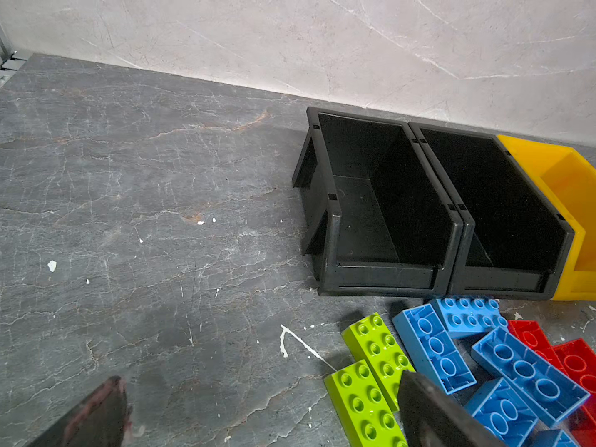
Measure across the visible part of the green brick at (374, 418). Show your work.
Actual size ≈ 3.6 cm
Edges: (345, 431), (391, 411)
Size in pixels = √((391 − 345)² + (431 − 411)²) = 50 px
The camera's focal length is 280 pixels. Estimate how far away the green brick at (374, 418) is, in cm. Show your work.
Depth = focal length × actual size ÷ size in pixels = 280 × 3.6 ÷ 50 = 20.2 cm
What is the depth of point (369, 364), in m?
0.22
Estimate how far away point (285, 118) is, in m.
0.43
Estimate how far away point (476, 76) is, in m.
0.49
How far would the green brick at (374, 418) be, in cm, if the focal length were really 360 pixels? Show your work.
Depth = focal length × actual size ÷ size in pixels = 360 × 3.6 ÷ 50 = 25.9 cm
